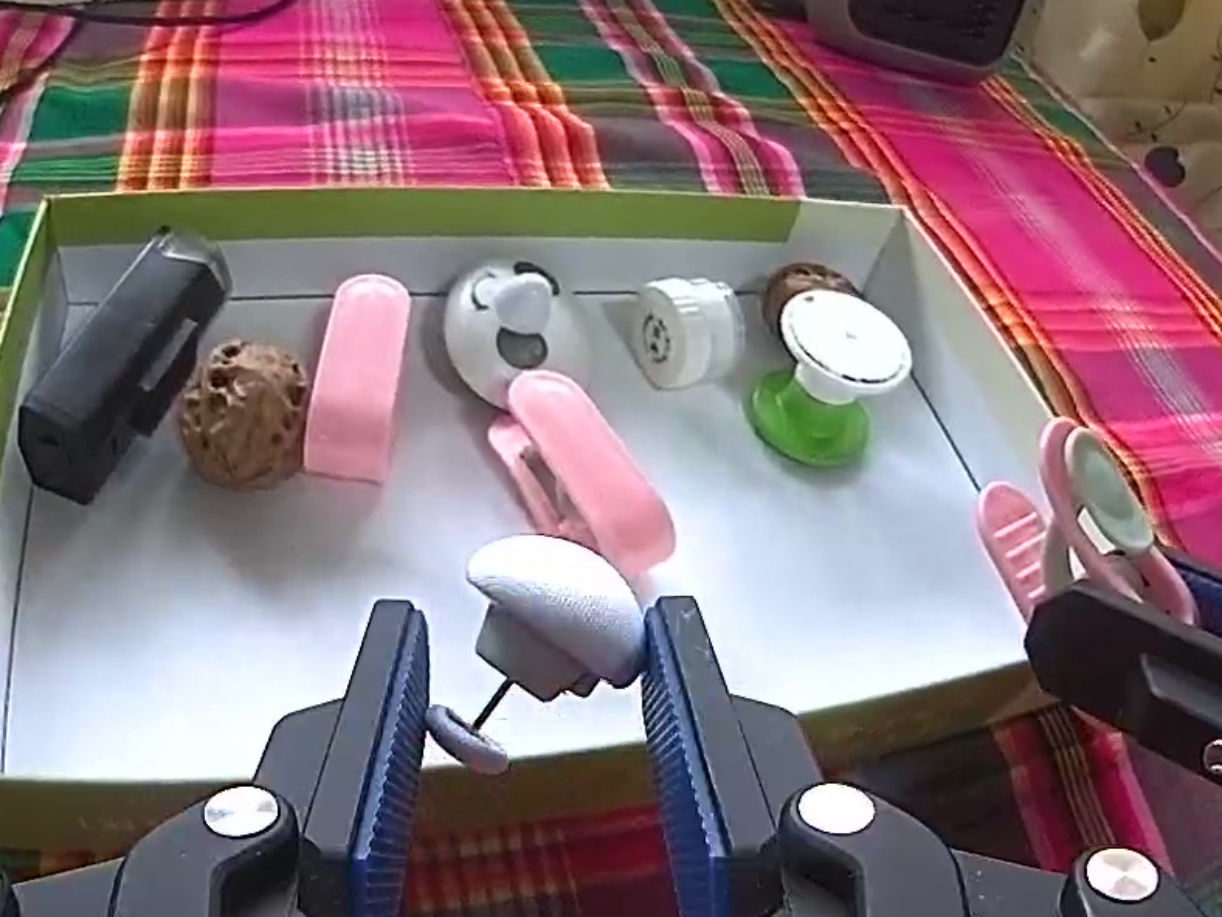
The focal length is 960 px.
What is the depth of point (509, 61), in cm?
37.0
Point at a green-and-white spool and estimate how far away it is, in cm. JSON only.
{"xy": [821, 379], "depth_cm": 21.7}
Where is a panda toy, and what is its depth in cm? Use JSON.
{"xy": [510, 325], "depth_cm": 22.2}
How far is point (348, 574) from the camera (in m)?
0.193
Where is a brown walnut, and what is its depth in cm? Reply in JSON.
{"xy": [242, 413], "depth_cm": 18.5}
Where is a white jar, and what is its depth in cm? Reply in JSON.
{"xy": [689, 332], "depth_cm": 22.8}
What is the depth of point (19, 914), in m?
0.065
